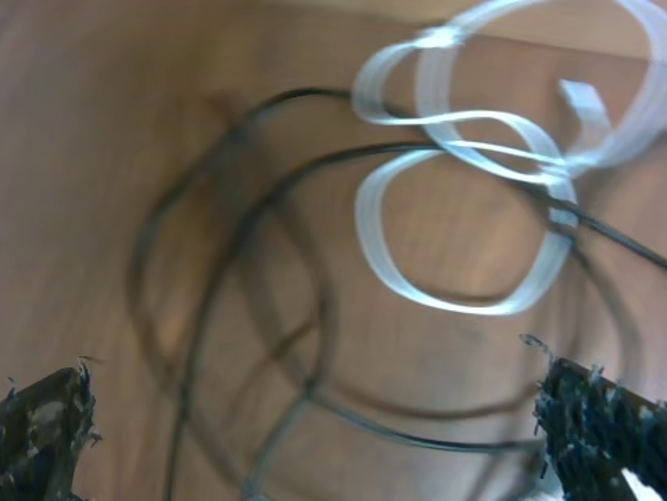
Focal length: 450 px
In this image, the depth of the point at <612, 341> is roughly 25.4 centimeters.
From the viewpoint of this photo, the point at <292, 174> is 29.7 centimeters away.
The distance from the camera to the point at <50, 88> is 33.6 centimeters.
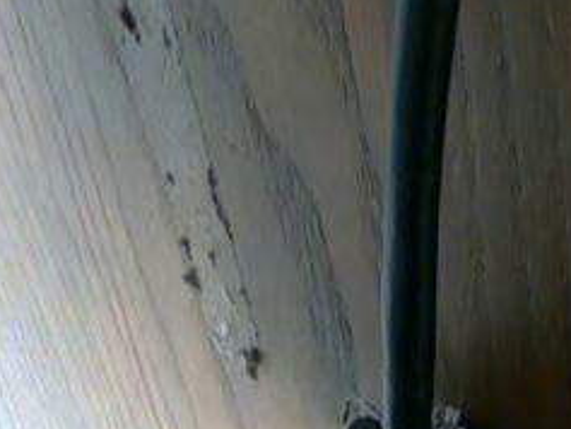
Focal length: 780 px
In this image, the depth of the point at <504, 143> is roughly 7.0 centimeters.
From the viewpoint of this photo, the point at <507, 215> is 7.3 centimeters away.
The distance from the camera to the point at <49, 333> is 20.9 centimeters.
